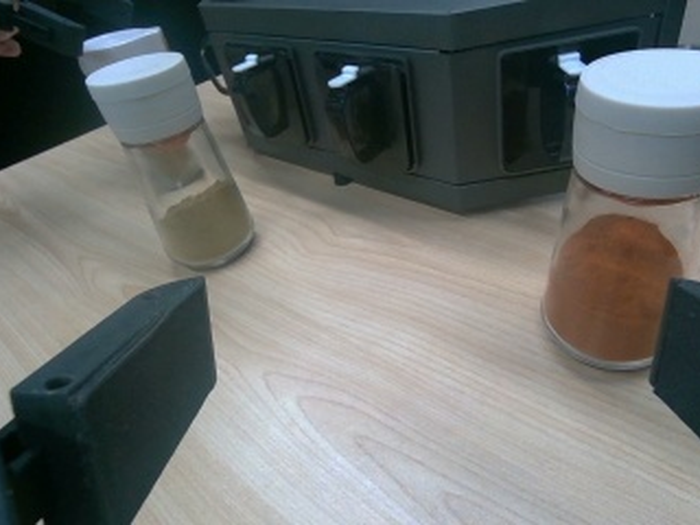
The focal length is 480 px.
To push the white lid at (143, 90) toward the brown-powder jar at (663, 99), should I put my hand on the left or right side of the white lid, as seen from the camera?
A: right B: left
Answer: B
Does hugging the right side of the frame give less or more clearance from the white lid than hugging the left side?
A: less B: more
Answer: B
